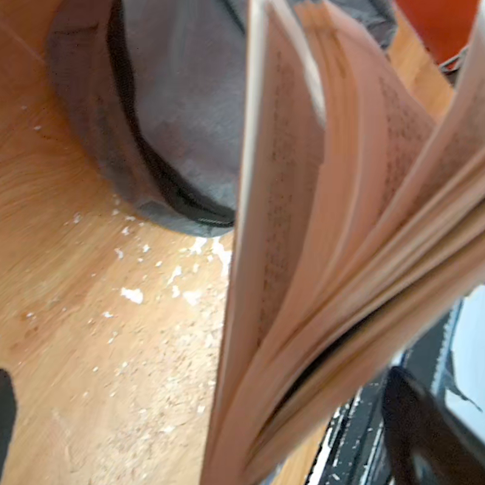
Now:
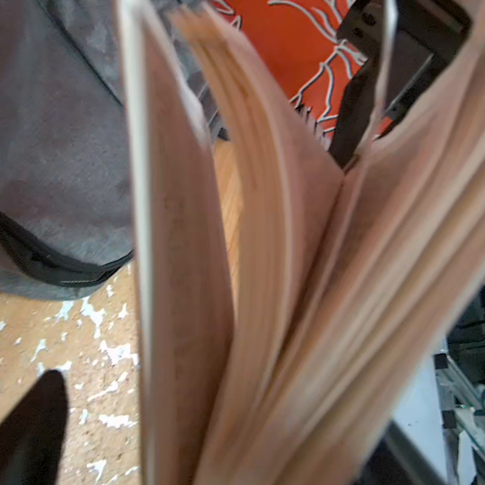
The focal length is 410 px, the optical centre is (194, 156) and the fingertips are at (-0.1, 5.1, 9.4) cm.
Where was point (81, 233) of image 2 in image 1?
[219, 178]
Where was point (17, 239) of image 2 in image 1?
[165, 175]
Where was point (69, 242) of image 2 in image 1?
[208, 184]
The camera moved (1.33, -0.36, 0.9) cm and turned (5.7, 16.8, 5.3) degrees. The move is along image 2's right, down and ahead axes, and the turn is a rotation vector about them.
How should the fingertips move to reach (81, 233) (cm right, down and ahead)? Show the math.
In image 1: (219, 178)
Lens distortion: small
Corrected for the turn = (219, 178) rotated by (-5.7, -16.8, -5.3) degrees = (101, 224)
Parallax in x = 101 − 81 = 20 px
Pixels from centre = 101 − 194 = -93 px
Depth = (focal length × move right − pixels from centre × move ahead) / parallax = (410 × 1.33 − (-93) × 0.9) / 20 = (545.3 − (-83.7)) / 20 = 629 / 20 = 31.4 cm
Right of the camera ≈ -8.7 cm
Down from the camera ≈ 5.5 cm
Offset = (right, down, depth) − fingertips = (-8.7, 5.5, 31.4) − (-0.1, 5.1, 9.4) = (-8.6, 0.4, 22.0) cm
Between the fingers? no
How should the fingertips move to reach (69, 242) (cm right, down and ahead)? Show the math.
In image 1: (208, 184)
Lens distortion: small
Corrected for the turn = (208, 184) rotated by (-5.7, -16.8, -5.3) degrees = (90, 232)
Parallax in x = 90 − 69 = 21 px
Pixels from centre = 90 − 194 = -104 px
Depth = (focal length × move right − pixels from centre × move ahead) / parallax = (410 × 1.33 − (-104) × 0.9) / 21 = (545.3 − (-93.6)) / 21 = 638.9 / 21 = 30.4 cm
Right of the camera ≈ -9.3 cm
Down from the camera ≈ 6.0 cm
Offset = (right, down, depth) − fingertips = (-9.3, 6.0, 30.4) − (-0.1, 5.1, 9.4) = (-9.2, 0.9, 21.0) cm
Between the fingers? no
